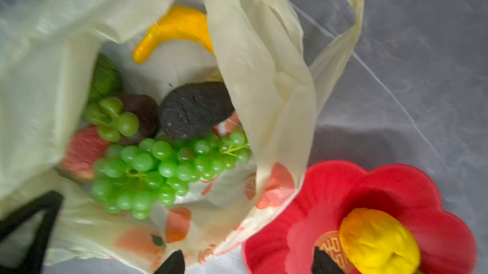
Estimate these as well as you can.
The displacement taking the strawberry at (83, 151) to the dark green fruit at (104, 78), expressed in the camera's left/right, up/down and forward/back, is 2.1 centimeters to the right, 7.1 centimeters up and 0.0 centimeters forward.
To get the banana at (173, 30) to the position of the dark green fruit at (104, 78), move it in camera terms 6.7 centimeters to the left, 5.2 centimeters down and 0.9 centimeters back.
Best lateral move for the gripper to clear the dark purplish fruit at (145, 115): right.
